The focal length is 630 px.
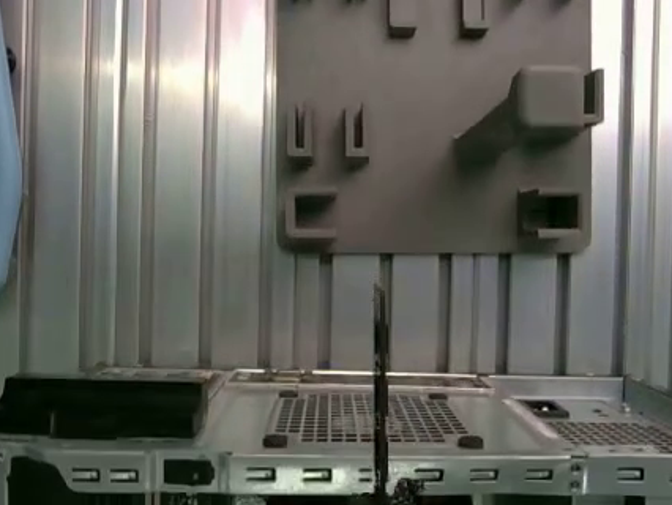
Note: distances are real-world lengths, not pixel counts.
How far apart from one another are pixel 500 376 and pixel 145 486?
24.7cm

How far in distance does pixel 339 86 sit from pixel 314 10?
0.171 feet

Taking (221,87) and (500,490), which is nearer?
(500,490)

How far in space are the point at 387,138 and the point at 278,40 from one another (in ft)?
0.31

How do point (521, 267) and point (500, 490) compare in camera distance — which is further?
point (521, 267)

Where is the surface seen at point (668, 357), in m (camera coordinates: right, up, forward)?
(0.224, -0.071, 0.417)

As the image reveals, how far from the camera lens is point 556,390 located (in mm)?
405

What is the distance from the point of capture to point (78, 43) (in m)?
0.41

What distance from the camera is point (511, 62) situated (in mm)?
410

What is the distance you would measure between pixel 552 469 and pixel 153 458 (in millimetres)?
158

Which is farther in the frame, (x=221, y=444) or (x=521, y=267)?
(x=521, y=267)

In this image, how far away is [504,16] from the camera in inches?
16.13

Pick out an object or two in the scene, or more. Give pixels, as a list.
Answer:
- ram [379,381]

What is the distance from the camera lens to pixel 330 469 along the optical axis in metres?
0.24

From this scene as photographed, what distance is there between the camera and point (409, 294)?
41.6cm

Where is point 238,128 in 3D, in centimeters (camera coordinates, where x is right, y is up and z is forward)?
(-6.4, 8.1, 41.3)

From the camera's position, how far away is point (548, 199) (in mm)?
390

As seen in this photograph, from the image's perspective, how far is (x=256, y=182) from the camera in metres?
0.41
